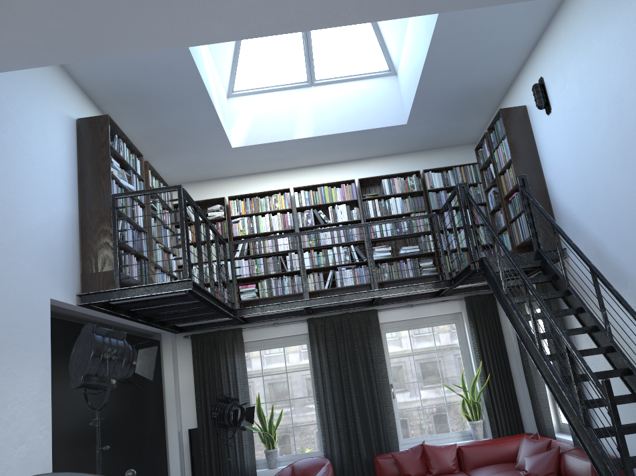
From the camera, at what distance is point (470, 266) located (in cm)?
601

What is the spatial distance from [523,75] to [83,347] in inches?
204

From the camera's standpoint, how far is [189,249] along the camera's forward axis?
199 inches

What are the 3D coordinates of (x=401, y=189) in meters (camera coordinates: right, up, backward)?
(1.14, 0.67, -8.04)

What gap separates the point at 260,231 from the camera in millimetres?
7958

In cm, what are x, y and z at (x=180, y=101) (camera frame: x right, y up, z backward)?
(-142, 142, -605)

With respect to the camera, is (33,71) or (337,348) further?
(337,348)

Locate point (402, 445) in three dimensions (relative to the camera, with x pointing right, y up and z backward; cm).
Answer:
(107, -264, -767)

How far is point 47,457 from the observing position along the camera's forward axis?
4073mm

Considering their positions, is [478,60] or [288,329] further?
[288,329]

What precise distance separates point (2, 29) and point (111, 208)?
1.92 metres

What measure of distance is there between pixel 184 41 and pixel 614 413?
11.7 feet

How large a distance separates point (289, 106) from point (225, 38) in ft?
12.1

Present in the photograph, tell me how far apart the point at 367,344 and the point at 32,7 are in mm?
5635

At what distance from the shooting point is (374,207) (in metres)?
8.01

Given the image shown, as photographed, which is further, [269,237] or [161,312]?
[269,237]

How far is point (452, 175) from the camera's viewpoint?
8.06m

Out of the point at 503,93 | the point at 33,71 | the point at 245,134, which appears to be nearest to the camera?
the point at 33,71

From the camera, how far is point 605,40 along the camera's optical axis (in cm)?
462

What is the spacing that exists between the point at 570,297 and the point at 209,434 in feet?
15.2

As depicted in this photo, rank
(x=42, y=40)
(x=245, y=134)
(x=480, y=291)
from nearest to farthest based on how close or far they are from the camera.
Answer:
1. (x=42, y=40)
2. (x=245, y=134)
3. (x=480, y=291)

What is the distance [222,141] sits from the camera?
23.6ft

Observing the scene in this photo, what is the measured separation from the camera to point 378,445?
7453mm
